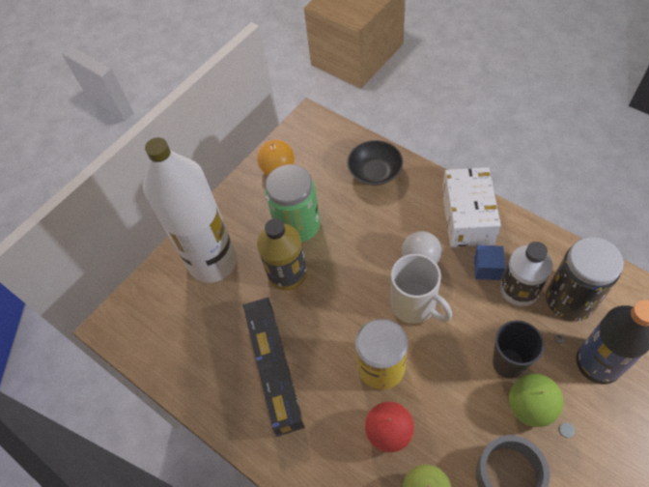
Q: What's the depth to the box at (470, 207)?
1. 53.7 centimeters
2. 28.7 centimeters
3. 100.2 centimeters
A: 3
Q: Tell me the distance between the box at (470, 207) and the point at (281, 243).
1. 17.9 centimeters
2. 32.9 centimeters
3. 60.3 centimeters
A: 2
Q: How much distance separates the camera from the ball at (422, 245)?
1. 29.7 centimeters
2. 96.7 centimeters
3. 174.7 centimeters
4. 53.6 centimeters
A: 2
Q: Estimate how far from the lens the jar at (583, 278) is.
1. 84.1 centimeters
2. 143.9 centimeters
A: 1
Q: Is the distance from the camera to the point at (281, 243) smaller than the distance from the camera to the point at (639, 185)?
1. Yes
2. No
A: 1
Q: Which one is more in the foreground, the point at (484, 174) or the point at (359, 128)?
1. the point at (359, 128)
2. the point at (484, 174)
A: 2
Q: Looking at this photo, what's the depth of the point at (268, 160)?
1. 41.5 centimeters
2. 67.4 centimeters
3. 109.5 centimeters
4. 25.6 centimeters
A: 3
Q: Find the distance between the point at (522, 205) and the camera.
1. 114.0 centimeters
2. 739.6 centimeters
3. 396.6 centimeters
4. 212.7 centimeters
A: 4
